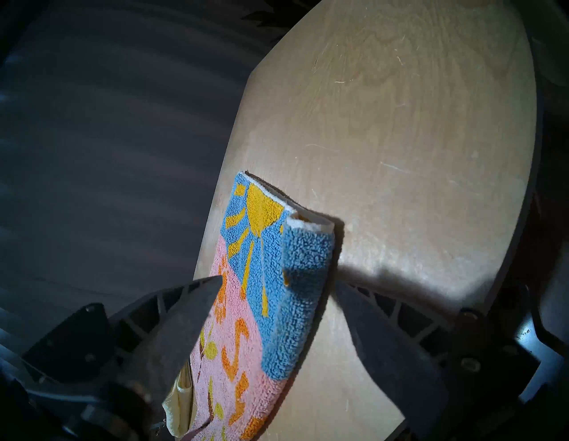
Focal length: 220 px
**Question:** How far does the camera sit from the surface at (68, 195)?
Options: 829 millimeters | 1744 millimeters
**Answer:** 829 millimeters

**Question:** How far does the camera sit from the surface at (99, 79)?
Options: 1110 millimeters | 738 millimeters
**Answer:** 738 millimeters

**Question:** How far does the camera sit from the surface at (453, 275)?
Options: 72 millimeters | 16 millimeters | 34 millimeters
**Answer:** 72 millimeters

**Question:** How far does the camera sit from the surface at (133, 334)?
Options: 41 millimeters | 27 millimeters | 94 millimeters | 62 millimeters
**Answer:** 62 millimeters

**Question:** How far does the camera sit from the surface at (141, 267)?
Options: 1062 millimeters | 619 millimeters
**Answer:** 1062 millimeters

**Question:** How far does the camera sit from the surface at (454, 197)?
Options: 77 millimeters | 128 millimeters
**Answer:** 77 millimeters

